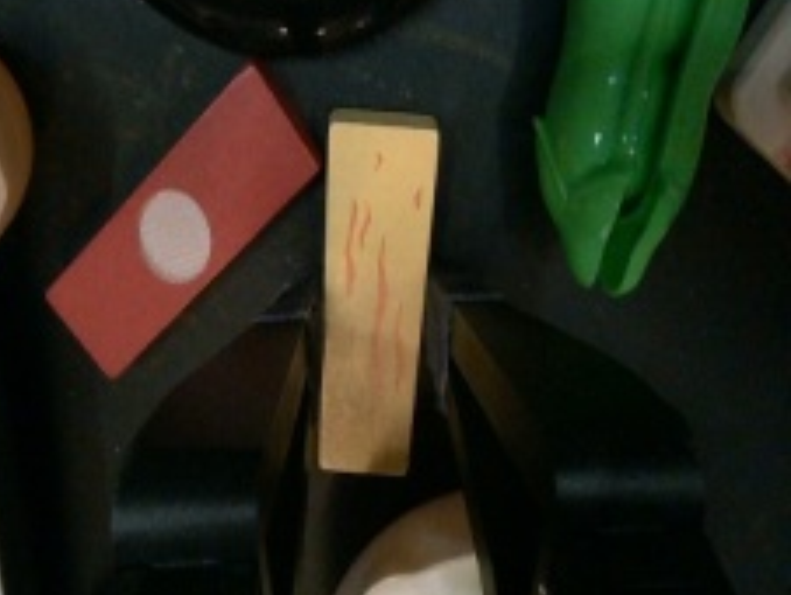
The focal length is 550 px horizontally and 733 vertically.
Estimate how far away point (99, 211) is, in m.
0.151
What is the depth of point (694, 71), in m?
0.101
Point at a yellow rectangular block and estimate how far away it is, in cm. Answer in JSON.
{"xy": [383, 166], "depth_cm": 12.7}
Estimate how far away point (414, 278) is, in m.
0.133
